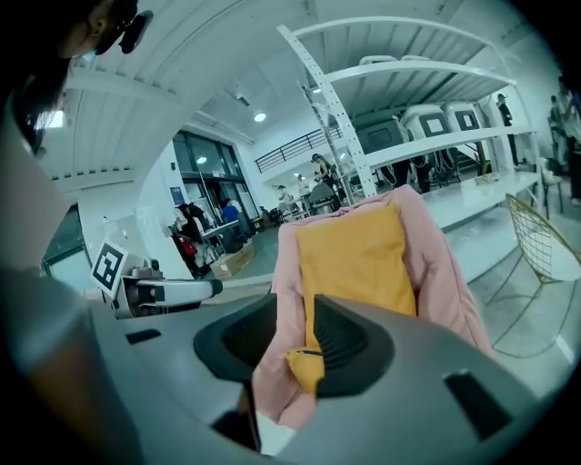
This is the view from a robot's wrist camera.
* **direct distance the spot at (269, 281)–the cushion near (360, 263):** 1.36 m
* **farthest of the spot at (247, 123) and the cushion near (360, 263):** the spot at (247, 123)
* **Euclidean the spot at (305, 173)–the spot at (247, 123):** 3.17 m
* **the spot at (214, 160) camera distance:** 4.22 m
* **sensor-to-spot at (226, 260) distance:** 1.90 m
